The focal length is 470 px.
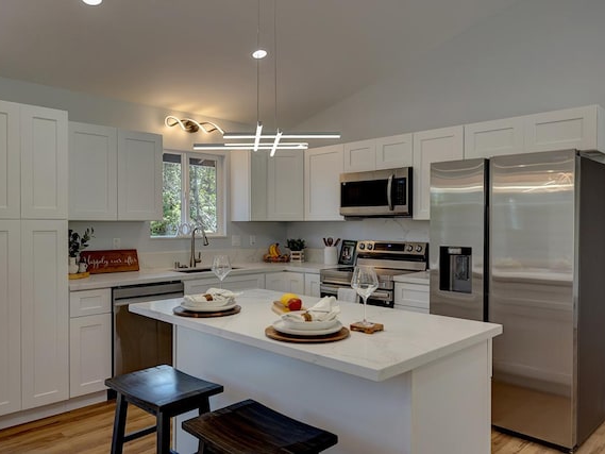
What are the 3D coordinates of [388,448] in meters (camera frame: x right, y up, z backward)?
(0.31, -0.80, -1.70)

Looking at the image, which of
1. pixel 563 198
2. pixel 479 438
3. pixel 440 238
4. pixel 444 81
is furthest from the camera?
pixel 444 81

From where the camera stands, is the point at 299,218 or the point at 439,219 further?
the point at 299,218

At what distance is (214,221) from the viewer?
5049 millimetres

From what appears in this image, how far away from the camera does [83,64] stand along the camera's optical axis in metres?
3.48

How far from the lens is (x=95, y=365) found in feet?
11.1

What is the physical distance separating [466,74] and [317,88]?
4.55ft

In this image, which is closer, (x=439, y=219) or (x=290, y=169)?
(x=439, y=219)

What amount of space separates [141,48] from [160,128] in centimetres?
111

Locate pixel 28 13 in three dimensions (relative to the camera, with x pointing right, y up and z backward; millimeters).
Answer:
(-1703, 1327, -2854)

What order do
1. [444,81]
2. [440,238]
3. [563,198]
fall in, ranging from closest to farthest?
[563,198] → [440,238] → [444,81]

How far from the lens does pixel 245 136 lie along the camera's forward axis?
230 cm

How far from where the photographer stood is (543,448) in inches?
113

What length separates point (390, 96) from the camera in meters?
4.64

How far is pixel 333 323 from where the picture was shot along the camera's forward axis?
1779 millimetres

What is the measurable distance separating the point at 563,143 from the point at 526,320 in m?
1.22

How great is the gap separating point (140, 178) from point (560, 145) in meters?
3.24

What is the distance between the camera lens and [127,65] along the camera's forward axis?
3.61 m

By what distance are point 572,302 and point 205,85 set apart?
3303mm

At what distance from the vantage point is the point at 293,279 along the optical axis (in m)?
4.63

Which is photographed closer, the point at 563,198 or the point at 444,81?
the point at 563,198

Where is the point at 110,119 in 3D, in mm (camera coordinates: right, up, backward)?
(-1696, 946, -4070)

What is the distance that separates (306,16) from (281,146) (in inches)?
56.2
